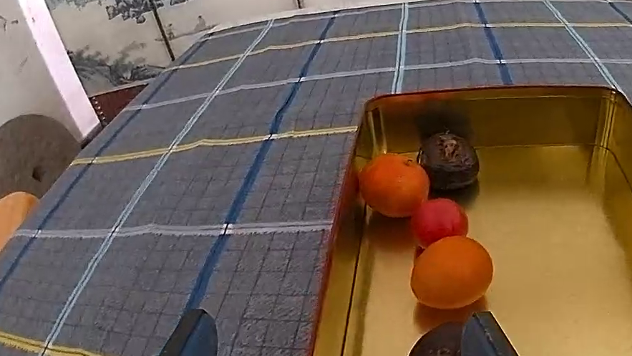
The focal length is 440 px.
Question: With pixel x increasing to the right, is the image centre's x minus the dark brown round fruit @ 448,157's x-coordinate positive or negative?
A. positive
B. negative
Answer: B.

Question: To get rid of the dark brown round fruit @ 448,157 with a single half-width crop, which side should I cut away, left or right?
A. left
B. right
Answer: B.

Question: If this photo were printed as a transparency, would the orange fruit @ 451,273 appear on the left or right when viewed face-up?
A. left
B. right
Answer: B.

